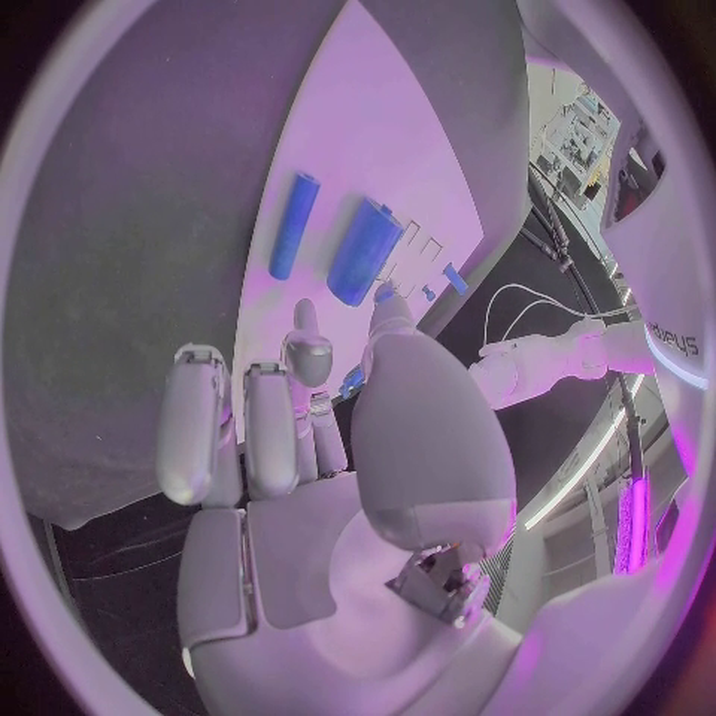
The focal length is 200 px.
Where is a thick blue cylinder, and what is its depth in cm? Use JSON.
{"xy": [305, 190], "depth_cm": 8.1}
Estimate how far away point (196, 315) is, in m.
0.107
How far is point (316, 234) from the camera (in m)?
0.122
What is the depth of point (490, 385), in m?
0.333
